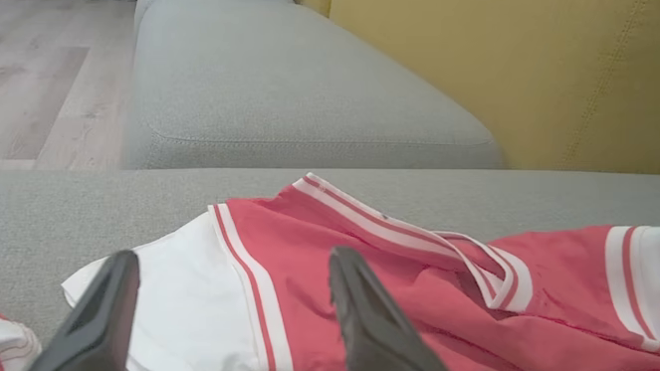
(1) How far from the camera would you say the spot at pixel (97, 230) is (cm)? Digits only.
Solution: 34.0
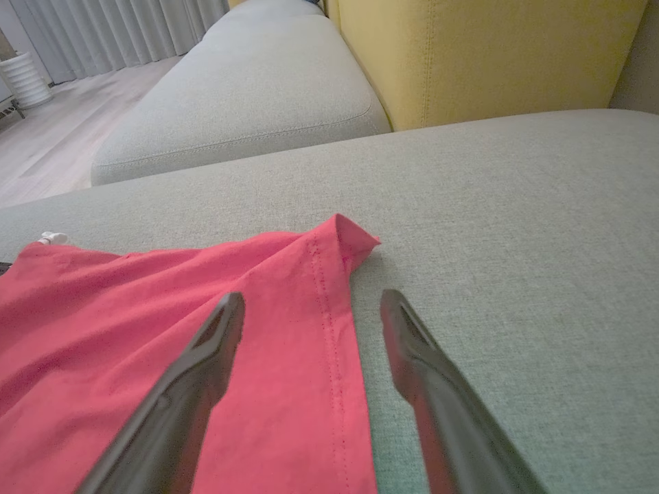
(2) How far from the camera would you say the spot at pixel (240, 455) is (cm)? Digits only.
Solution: 15.0
